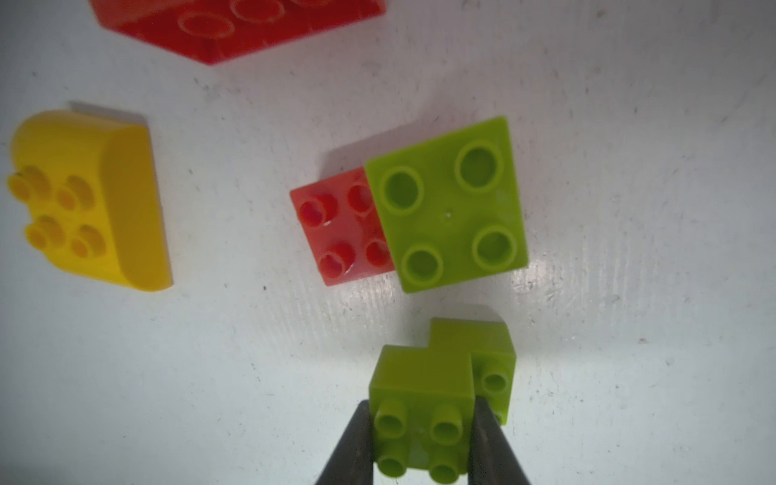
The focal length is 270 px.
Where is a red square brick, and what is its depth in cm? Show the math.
Location: (336, 226)
Opposite edges: (326, 178), (358, 279)
Apparent span = sqrt((358 - 326)^2 + (279 - 178)^2) = 106 px
Physical span: about 3.1 cm
Distance from the camera = focal length * physical span / apparent span = 270 * 3.1 / 106 = 7.9 cm
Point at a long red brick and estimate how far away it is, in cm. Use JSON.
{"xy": [235, 25], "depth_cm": 7.8}
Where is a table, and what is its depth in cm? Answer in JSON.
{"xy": [629, 168], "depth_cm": 8.6}
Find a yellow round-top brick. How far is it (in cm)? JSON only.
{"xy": [84, 197], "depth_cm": 9.0}
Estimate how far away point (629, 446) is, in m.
0.123
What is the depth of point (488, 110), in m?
0.085
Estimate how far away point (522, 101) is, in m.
0.083
